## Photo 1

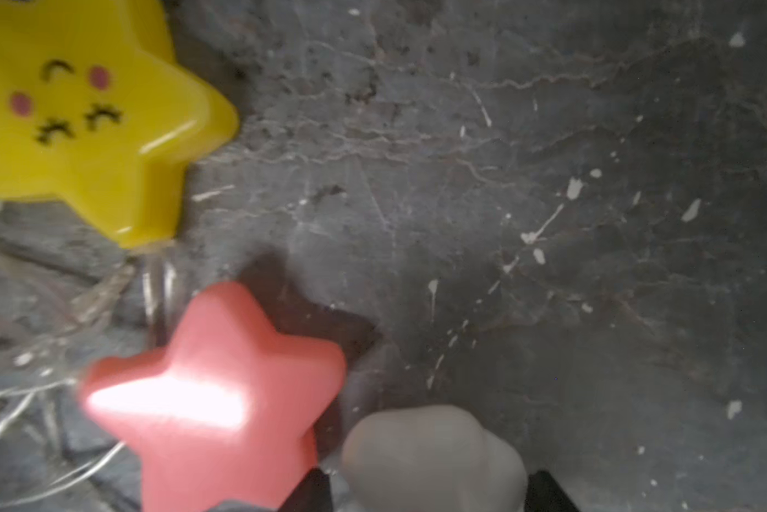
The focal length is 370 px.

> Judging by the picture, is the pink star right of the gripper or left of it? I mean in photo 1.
left
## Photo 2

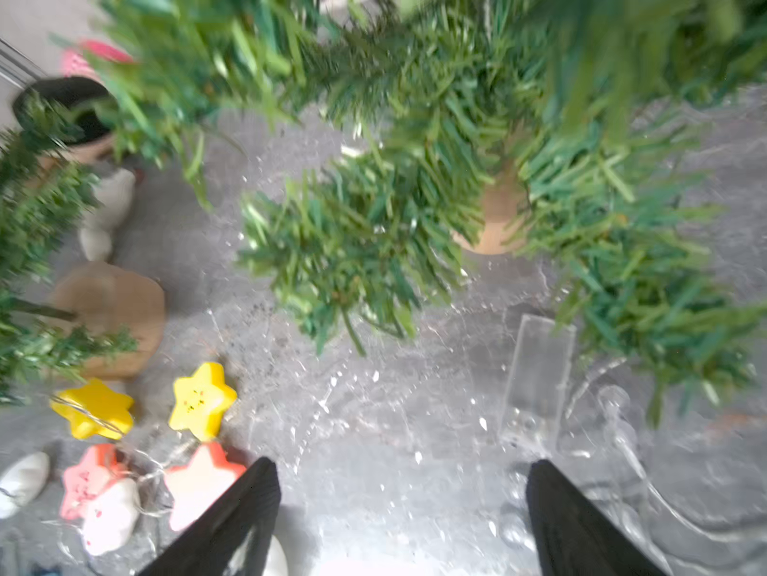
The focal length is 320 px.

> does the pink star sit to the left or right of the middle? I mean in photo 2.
left
